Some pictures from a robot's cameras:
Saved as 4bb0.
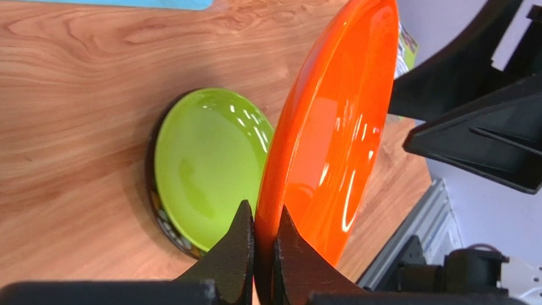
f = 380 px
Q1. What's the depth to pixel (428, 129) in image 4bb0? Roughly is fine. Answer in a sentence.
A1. The distance from the camera to pixel (428, 129) in image 4bb0 comes out to 21 cm.

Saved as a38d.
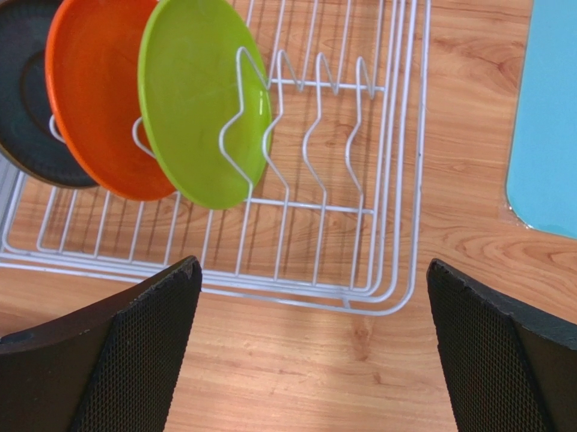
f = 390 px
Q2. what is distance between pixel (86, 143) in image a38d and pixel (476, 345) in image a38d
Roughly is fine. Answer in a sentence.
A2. Measured point to point, pixel (86, 143) in image a38d and pixel (476, 345) in image a38d are 24 cm apart.

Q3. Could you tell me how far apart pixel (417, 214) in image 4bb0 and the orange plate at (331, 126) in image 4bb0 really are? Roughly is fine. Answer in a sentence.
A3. Pixel (417, 214) in image 4bb0 and the orange plate at (331, 126) in image 4bb0 are 55 cm apart.

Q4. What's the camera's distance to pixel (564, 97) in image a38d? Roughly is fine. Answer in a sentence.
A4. Pixel (564, 97) in image a38d lies at roughly 34 cm from the camera.

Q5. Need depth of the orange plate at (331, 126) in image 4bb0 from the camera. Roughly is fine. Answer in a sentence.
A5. The orange plate at (331, 126) in image 4bb0 sits 20 cm from the camera.

